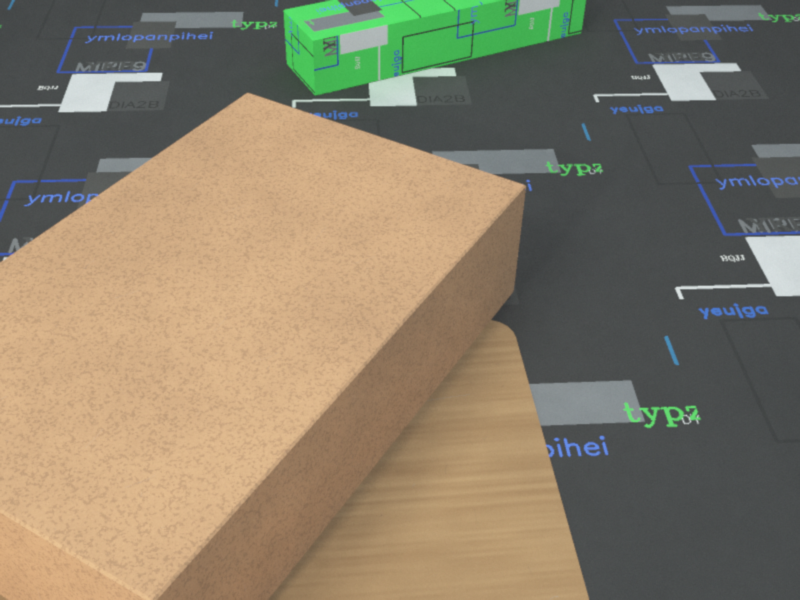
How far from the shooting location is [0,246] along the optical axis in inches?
18.62

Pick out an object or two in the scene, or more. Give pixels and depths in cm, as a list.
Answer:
- box [413, 35]: 59.1 cm

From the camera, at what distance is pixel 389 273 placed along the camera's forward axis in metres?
0.37

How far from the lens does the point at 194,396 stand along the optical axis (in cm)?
32.1

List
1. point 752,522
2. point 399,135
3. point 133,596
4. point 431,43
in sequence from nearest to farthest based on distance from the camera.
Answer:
point 133,596 → point 752,522 → point 399,135 → point 431,43

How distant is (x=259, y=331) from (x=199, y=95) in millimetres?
280

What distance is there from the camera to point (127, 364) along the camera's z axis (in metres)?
0.33

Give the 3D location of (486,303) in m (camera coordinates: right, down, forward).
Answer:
(0.037, 0.001, 0.424)

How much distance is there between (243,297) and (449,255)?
3.10 inches

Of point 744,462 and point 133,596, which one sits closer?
point 133,596

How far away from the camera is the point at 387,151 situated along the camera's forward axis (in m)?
0.43

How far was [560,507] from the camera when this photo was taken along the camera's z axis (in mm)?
363

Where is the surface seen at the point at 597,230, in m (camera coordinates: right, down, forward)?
(0.096, -0.034, 0.490)

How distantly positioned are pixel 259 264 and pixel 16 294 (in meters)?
0.09

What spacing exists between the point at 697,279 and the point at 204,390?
9.74 inches

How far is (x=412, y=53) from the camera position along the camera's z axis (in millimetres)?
598

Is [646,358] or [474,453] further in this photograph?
[646,358]

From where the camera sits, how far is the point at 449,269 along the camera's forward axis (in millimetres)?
372
